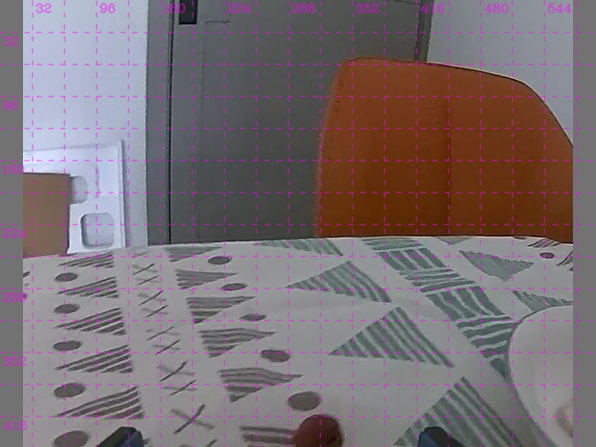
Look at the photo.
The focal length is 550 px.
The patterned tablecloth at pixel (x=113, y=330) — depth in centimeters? roughly 33.9 cm
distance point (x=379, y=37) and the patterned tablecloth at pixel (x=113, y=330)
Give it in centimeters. roughly 154.2 cm
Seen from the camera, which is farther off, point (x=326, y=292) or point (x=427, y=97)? point (x=427, y=97)
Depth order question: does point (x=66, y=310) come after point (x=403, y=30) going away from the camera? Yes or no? no
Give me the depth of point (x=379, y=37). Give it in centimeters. roughly 167.4 cm
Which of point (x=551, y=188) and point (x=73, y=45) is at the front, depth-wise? point (x=551, y=188)
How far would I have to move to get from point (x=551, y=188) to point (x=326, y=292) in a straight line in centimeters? roughly 56.0 cm
